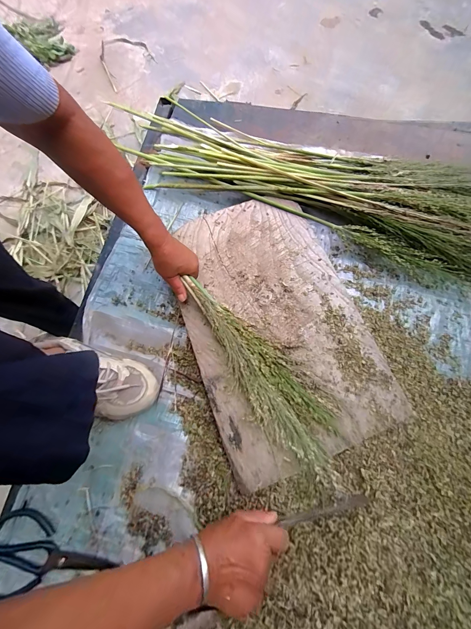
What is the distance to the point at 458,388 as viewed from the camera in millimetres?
528

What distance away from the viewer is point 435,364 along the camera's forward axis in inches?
21.39

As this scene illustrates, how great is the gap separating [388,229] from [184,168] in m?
0.456

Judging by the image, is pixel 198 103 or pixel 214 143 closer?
pixel 214 143

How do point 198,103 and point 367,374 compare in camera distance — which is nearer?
point 367,374

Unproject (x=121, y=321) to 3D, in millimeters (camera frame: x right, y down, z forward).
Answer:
(-216, 3, 581)

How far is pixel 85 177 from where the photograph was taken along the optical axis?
0.379 metres

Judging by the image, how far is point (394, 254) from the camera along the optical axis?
0.545 metres

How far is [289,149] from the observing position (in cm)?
63.4

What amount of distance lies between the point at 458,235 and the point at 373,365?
31.4 cm

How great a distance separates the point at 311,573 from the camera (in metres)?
0.455

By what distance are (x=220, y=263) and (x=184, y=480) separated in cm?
37.4

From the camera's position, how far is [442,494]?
0.482 m

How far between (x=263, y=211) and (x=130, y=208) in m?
0.279

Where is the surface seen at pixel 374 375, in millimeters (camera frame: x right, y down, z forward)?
(241, 97, 499)

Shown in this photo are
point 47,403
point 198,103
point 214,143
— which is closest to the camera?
point 47,403

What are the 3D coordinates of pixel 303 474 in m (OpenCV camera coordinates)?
(0.108, 0.238, 0.490)

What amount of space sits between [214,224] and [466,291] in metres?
0.544

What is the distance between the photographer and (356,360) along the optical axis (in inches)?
19.91

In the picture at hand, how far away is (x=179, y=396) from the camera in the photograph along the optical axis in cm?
56.2

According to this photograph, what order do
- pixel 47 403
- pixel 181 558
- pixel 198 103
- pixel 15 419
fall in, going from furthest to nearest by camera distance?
pixel 198 103 > pixel 181 558 > pixel 47 403 > pixel 15 419

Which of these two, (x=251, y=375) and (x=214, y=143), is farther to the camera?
(x=214, y=143)

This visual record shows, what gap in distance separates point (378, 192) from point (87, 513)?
766mm
